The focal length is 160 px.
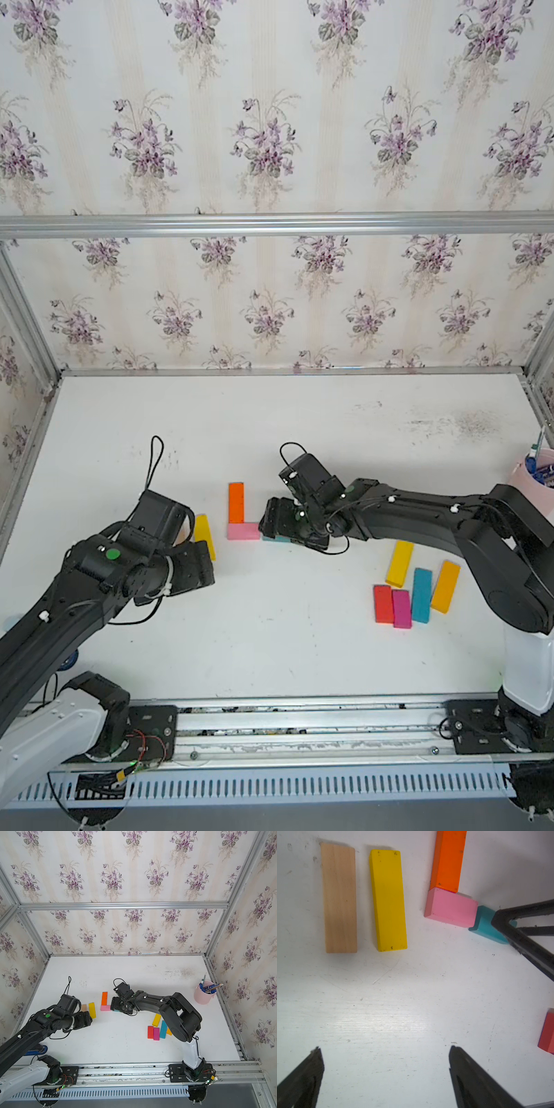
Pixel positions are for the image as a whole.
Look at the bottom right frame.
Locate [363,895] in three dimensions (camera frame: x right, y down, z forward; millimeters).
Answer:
(-54, -70, 151)

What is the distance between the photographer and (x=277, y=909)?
0.119m

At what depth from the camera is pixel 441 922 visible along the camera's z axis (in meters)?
0.189

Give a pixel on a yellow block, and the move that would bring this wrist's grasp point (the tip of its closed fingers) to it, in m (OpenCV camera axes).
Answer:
(388, 900), offset (-0.012, -0.113, 0.056)

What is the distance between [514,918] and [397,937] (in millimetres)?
118

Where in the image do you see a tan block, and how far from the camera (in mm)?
(340, 898), 133 mm

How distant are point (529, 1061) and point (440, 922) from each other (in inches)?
10.97

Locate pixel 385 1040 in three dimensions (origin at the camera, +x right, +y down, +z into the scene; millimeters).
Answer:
(-37, 79, 181)

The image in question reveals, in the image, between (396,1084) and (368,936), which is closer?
(368,936)

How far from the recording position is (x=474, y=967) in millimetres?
219

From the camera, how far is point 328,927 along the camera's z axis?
13.2 centimetres

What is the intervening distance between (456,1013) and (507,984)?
0.089m

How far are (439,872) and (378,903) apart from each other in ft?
0.237

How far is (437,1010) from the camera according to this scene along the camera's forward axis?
20.5 cm

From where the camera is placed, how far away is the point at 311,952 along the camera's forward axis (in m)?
0.135

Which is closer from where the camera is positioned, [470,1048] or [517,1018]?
[470,1048]

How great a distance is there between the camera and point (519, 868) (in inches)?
9.03

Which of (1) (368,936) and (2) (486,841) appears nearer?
(1) (368,936)

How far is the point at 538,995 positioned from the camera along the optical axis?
0.282 meters
